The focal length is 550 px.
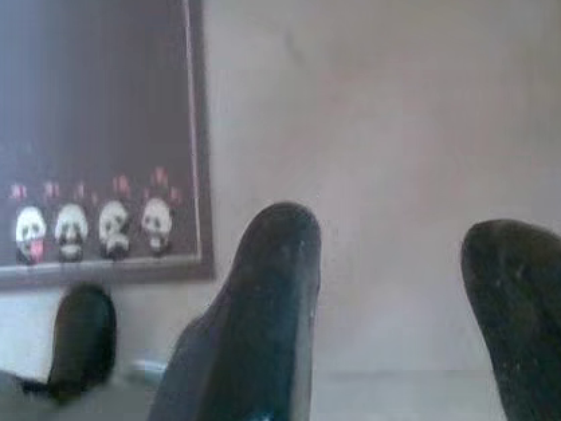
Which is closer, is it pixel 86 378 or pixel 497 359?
pixel 497 359

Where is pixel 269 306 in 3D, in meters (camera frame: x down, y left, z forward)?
(0.011, 0.001, 0.065)

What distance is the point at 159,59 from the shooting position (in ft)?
2.339

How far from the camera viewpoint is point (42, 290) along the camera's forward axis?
0.691 meters

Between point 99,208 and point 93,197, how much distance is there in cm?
1.6

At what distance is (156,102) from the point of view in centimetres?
71.0

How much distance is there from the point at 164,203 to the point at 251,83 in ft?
0.624

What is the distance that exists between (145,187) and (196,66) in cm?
16.9

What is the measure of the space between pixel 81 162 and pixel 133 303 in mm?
190

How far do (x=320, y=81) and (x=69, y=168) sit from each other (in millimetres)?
338

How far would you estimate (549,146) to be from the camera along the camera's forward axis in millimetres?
707

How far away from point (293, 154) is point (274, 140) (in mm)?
31

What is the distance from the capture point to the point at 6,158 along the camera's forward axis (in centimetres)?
70.3

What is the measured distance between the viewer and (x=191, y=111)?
0.708m

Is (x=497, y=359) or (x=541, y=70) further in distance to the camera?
(x=541, y=70)

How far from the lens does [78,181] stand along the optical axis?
701 mm

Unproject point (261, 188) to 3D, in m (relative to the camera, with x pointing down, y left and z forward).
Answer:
(-0.028, 0.024, 0.699)

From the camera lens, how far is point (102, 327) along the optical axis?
26.28 inches

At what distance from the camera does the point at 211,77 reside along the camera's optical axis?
0.709 meters

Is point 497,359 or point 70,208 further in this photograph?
point 70,208

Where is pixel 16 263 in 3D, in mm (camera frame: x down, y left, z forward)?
(66, 326, 693)
